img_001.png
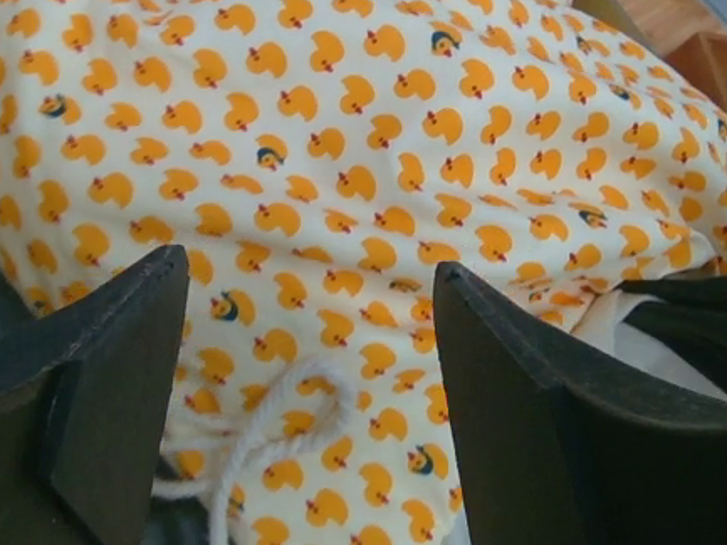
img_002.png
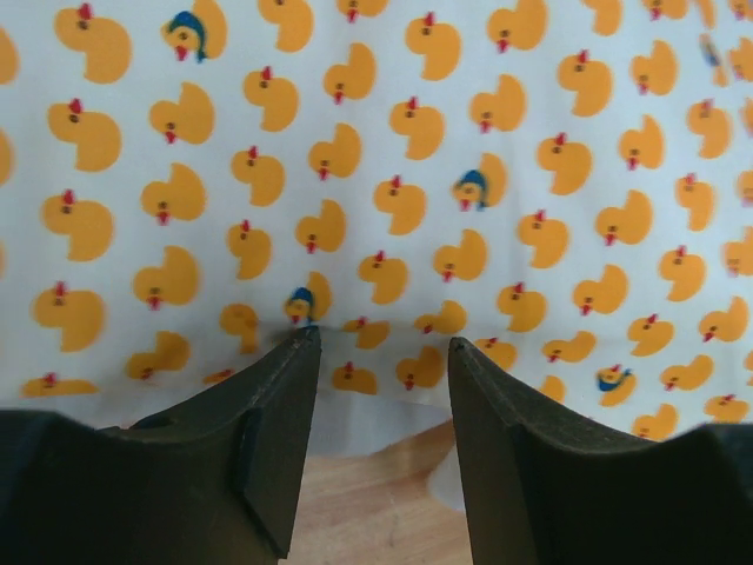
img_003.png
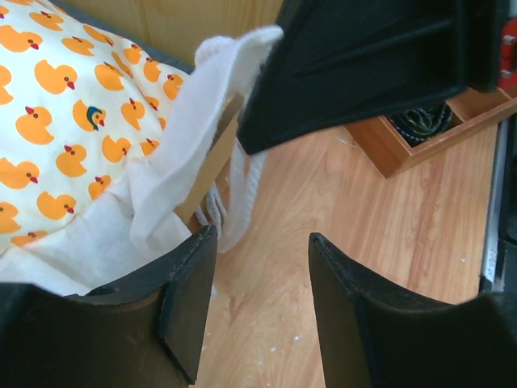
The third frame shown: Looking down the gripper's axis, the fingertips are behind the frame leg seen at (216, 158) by 90 millimeters.
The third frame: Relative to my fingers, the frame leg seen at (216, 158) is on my left.
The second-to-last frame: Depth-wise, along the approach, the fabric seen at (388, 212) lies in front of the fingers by 26 millimeters.
